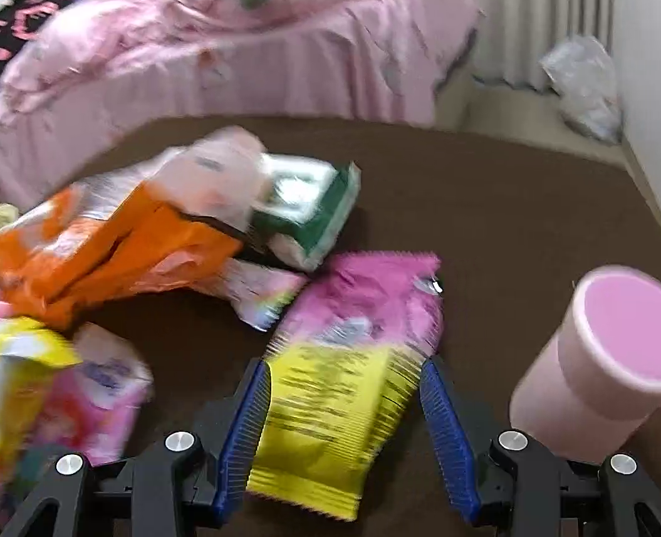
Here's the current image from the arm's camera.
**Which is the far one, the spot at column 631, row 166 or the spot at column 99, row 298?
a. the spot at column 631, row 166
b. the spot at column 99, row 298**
a. the spot at column 631, row 166

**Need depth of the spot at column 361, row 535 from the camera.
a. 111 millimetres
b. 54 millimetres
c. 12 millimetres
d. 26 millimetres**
a. 111 millimetres

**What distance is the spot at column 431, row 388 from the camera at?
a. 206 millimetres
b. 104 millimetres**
b. 104 millimetres

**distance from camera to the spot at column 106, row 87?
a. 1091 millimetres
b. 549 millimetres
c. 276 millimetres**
b. 549 millimetres

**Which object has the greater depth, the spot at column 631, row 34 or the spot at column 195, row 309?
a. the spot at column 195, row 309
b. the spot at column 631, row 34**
b. the spot at column 631, row 34

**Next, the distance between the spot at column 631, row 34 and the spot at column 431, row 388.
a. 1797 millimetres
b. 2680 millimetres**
a. 1797 millimetres

